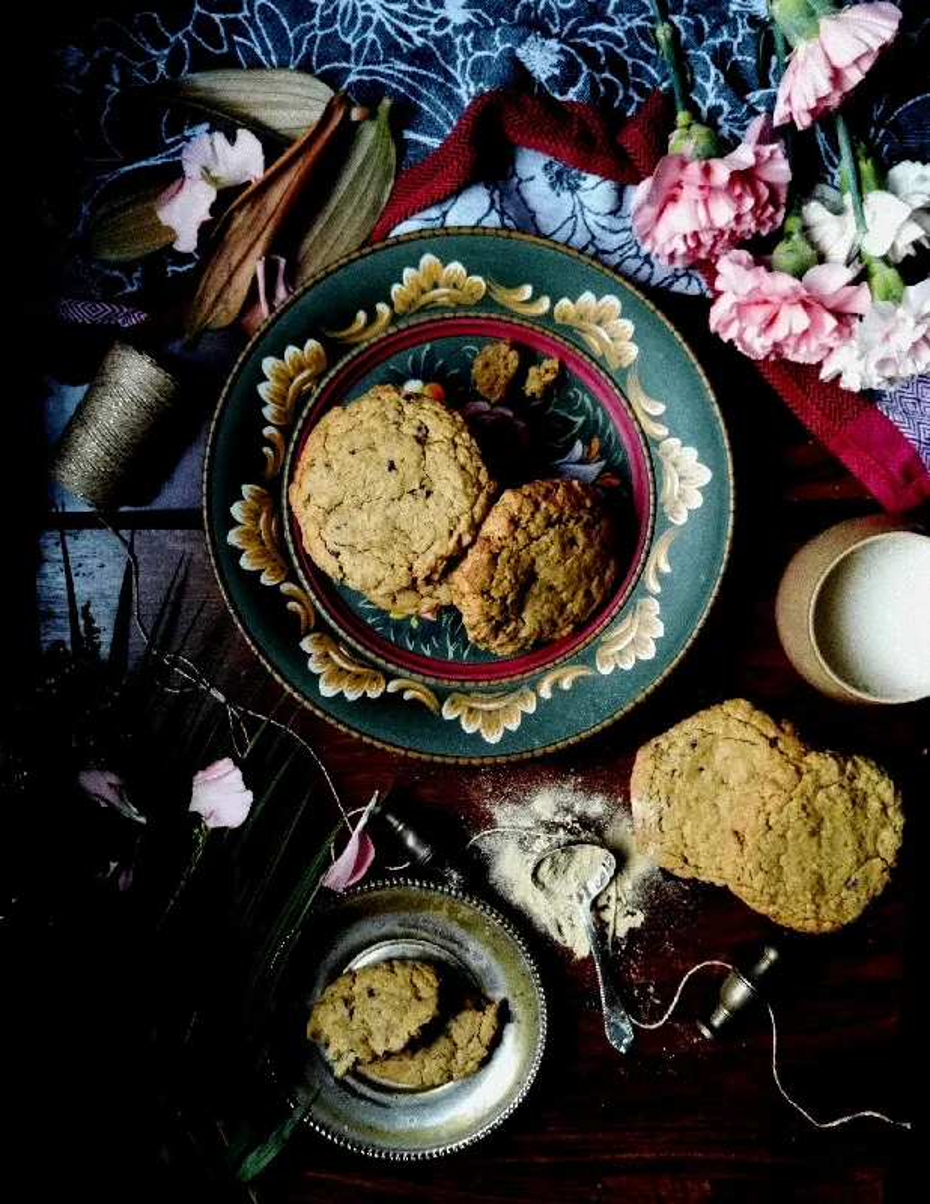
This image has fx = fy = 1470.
how far apart the dried leaf husk at (258,224) and the floral painted plate at (562,432)
(Unit: centimetres) Number only.
17.6
Width of the floral painted plate at (562,432) please. (Unit: centimetres) Number only.
25.1
Is the dried leaf husk at (258,224) small enough across to fit a 4 cm opening?
yes
Determine the length of the dried leaf husk at (258,224). (Unit: centimetres) Number only.
13.7
